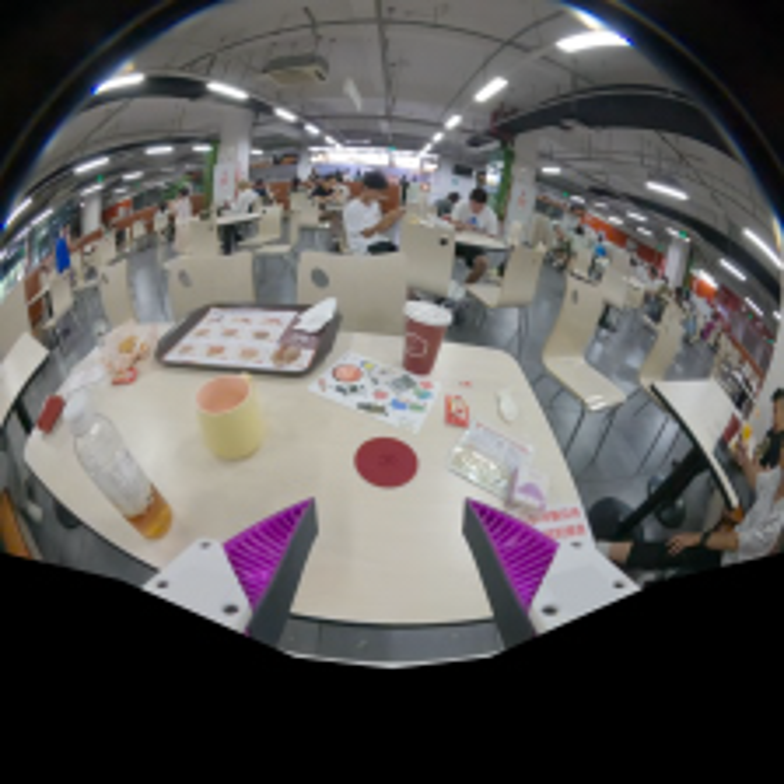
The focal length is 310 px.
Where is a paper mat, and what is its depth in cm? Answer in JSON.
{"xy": [369, 386], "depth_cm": 57.0}
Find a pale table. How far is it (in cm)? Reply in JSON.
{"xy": [351, 526], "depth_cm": 34.7}
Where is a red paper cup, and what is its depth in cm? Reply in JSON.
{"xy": [425, 337], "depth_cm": 56.3}
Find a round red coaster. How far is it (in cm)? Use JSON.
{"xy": [386, 460], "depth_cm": 43.9}
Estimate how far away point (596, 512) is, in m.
1.150
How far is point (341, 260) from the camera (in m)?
0.886
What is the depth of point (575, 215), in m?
5.536
